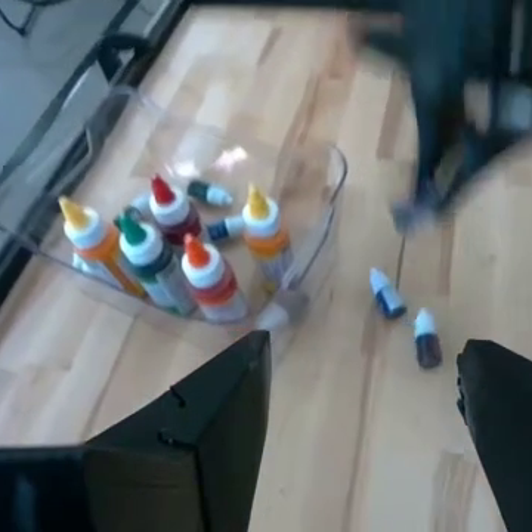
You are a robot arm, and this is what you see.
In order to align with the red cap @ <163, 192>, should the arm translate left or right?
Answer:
left
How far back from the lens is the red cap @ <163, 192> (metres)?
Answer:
0.370 m
